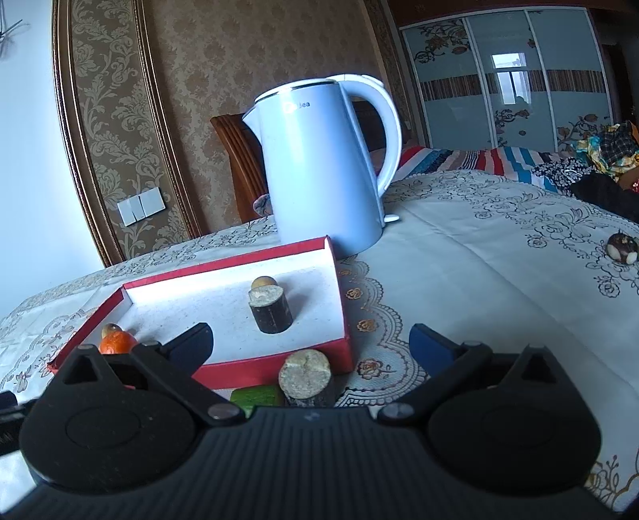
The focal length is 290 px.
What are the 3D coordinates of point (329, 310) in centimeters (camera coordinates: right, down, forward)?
(1.9, 5.5, 28.1)

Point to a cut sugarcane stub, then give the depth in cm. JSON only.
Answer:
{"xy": [305, 375], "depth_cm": 17.3}

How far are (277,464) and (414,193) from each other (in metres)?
0.60

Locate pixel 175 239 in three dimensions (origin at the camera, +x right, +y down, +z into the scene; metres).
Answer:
(-0.531, -0.050, 1.097)

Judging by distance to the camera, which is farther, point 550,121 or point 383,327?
point 550,121

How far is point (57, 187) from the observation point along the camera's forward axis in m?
0.74

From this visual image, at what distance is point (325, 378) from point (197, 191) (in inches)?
46.80

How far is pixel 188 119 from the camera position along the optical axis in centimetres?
112.3

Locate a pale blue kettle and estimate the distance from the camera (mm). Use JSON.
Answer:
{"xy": [323, 167], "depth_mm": 365}

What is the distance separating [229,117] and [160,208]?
1.728 ft

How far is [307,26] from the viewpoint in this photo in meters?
1.61

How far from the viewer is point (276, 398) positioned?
0.16 meters

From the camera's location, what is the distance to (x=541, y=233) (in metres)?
0.30

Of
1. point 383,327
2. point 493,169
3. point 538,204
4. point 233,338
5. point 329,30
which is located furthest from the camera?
point 329,30

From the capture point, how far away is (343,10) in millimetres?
1892

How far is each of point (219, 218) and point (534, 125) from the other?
3313 millimetres

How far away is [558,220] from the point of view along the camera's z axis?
31.0cm

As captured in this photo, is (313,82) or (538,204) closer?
(313,82)

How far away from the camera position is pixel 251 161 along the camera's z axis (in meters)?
1.25
